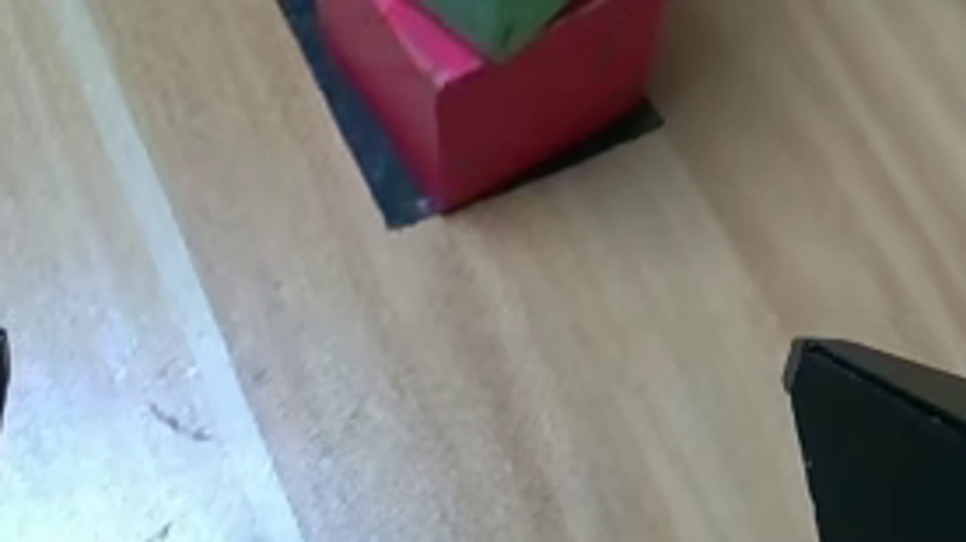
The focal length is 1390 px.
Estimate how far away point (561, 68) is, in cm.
20.3
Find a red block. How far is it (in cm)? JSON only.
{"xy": [467, 120], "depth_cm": 20.3}
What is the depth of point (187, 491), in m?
0.212
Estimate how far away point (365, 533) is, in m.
0.206
